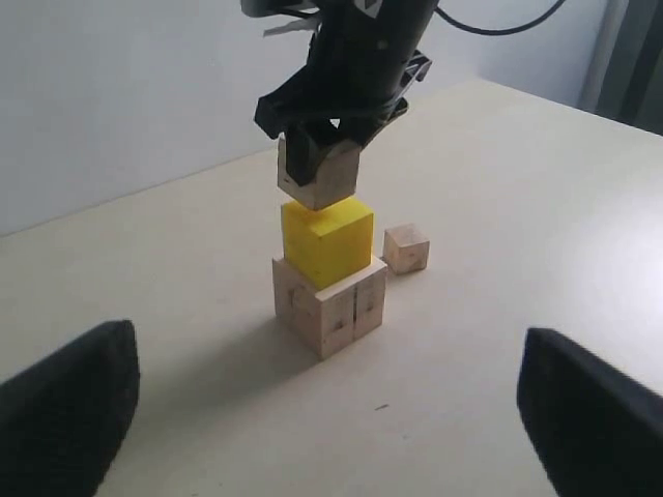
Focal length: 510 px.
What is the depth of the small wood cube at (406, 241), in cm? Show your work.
Physical span ≈ 5.5 cm
Endpoints: (406, 225), (406, 272)
Span in the image = 272 - 225 = 47 px
Depth = focal length * physical span / span in the image = 510 * 5.5 / 47 = 59.7 cm
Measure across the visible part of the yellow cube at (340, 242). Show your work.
Physical span ≈ 8.0 cm
Endpoints: (284, 246), (371, 241)
Span in the image = sqrt((371 - 284)^2 + (246 - 241)^2) = 87 px
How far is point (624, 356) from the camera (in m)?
0.487
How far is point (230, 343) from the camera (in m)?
0.503
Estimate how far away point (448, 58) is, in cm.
101.4
